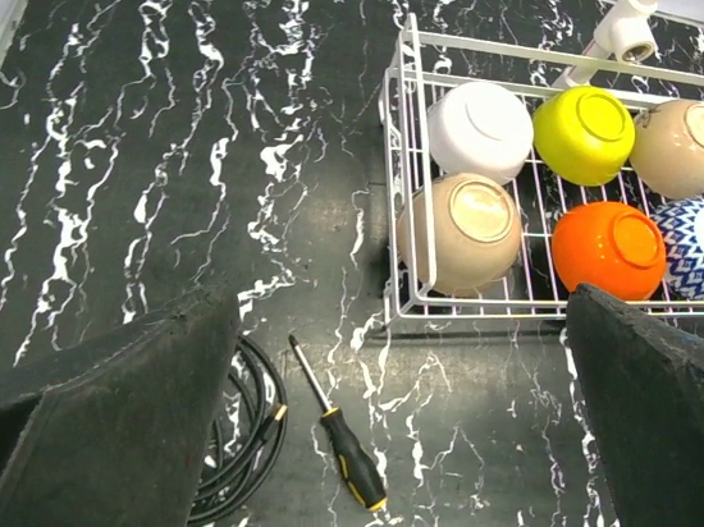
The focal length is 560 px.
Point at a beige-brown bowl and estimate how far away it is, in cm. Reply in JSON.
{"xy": [474, 210], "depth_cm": 46.4}
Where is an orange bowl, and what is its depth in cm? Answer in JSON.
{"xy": [606, 238], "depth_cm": 50.8}
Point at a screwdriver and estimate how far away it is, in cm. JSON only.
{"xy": [353, 459], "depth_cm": 44.4}
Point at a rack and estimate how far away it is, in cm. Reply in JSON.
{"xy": [534, 187], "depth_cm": 62.7}
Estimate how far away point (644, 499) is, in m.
0.101
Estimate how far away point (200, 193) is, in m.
0.514
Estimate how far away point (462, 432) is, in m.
0.498
